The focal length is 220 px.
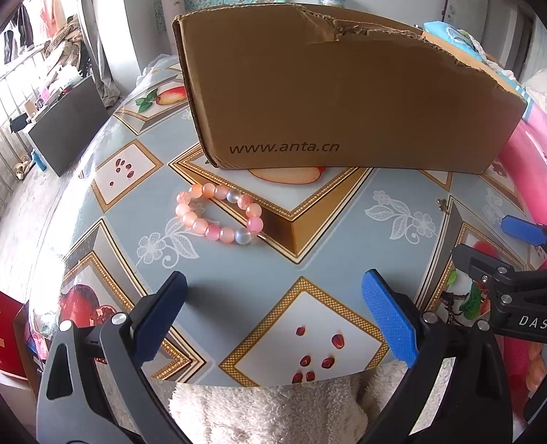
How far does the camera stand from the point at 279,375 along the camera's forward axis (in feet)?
0.291

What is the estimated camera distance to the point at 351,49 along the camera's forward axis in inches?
3.14

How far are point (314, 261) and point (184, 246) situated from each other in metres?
0.078

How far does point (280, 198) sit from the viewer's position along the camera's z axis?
0.471 ft

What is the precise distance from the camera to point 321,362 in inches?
3.61

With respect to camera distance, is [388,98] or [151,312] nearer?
[151,312]

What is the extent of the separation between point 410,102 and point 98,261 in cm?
23.7

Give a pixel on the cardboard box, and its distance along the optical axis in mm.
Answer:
(345, 104), 111 mm

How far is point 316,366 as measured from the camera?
91 millimetres

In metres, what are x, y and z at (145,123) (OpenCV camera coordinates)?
(-0.148, -0.112, 0.203)

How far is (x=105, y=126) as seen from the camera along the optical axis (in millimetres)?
211

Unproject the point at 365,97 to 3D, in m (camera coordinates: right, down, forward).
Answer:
(0.054, -0.073, 0.105)

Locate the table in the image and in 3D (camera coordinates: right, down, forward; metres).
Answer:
[216, 272], at (-0.032, 0.028, 0.118)

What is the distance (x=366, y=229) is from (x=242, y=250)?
7.7cm

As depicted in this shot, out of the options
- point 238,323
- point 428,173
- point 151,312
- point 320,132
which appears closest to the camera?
point 151,312

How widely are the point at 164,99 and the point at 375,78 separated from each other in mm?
257

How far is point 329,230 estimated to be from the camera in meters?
0.131

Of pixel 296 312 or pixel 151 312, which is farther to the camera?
pixel 296 312

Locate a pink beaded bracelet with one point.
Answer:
(219, 214)

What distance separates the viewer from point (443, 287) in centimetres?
10.6
